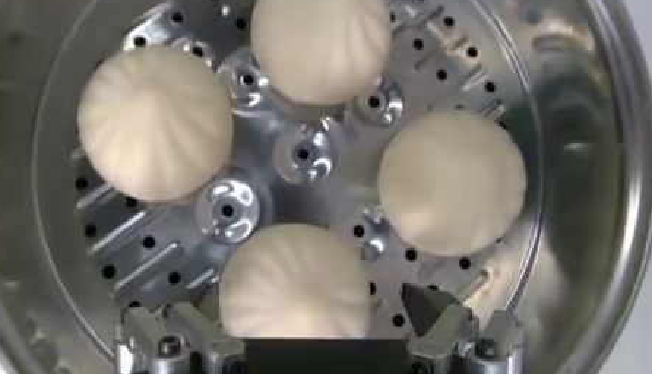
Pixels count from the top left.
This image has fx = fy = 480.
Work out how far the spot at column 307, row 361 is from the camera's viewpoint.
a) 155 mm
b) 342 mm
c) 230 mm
a) 155 mm
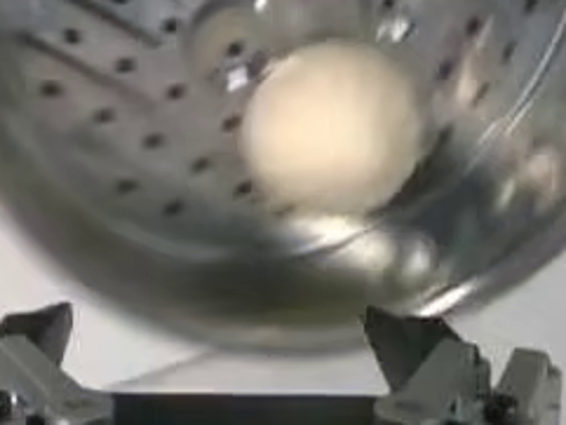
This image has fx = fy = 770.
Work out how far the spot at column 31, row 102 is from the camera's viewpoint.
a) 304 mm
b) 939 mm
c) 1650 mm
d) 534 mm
a) 304 mm
